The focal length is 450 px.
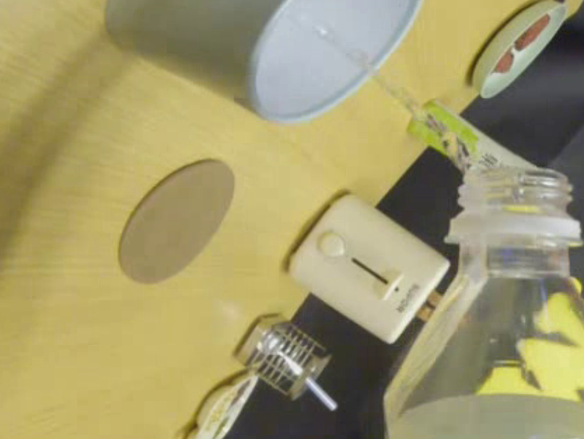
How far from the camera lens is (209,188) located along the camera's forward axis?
0.408 m

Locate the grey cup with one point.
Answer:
(265, 17)

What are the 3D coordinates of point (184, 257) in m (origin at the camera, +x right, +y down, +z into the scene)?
(-0.111, 0.035, 0.446)

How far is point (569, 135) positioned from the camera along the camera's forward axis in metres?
0.708

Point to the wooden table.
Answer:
(13, 368)

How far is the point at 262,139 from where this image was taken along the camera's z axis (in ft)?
1.387

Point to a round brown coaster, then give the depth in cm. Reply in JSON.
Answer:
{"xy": [175, 220], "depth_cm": 39.5}

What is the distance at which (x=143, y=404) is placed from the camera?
0.526m

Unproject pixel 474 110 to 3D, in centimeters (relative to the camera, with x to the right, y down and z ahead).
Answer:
(30.5, -23.8, 76.0)

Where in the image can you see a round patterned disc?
[518, 45]

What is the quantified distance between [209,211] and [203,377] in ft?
1.125

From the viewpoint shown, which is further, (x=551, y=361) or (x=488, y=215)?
(x=488, y=215)

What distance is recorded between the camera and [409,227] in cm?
76.9

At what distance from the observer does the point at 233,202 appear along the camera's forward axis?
459 mm

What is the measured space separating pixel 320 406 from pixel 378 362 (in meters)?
0.158

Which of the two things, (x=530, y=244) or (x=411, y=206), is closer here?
(x=530, y=244)

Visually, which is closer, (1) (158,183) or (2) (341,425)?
(1) (158,183)

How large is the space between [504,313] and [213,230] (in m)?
0.399

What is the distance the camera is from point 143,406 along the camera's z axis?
0.530 meters

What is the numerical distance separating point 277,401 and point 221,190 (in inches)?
22.88

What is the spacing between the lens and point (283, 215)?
56.5 centimetres
